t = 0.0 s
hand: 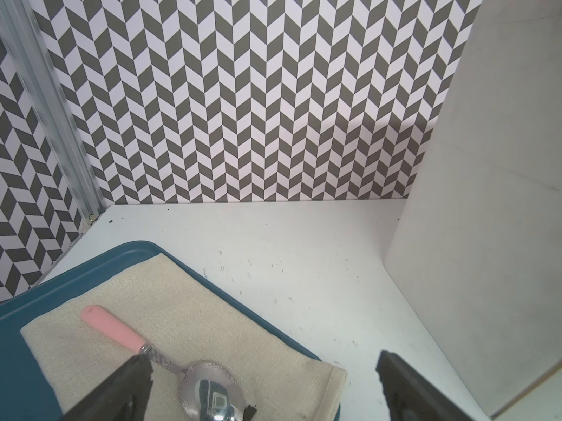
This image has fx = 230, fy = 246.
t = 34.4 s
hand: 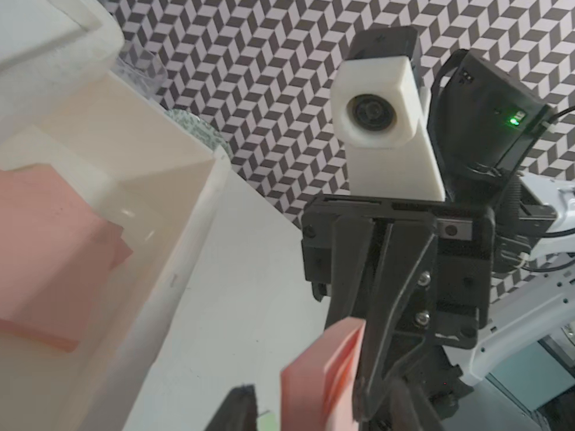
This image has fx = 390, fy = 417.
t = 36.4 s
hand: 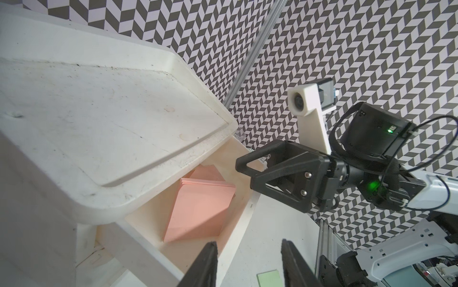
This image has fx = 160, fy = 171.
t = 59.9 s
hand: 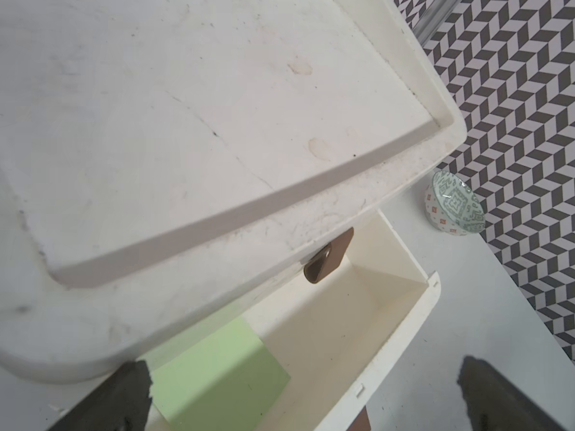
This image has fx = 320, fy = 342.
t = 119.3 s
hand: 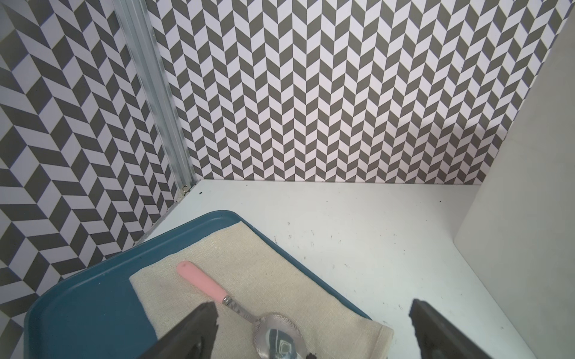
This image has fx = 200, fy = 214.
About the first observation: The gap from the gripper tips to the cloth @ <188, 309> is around 17.1 centimeters.
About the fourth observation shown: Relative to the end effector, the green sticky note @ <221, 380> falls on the left.
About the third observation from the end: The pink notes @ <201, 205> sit 15.9 centimeters from the gripper's fingertips.
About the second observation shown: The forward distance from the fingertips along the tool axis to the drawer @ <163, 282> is 8.3 centimeters.
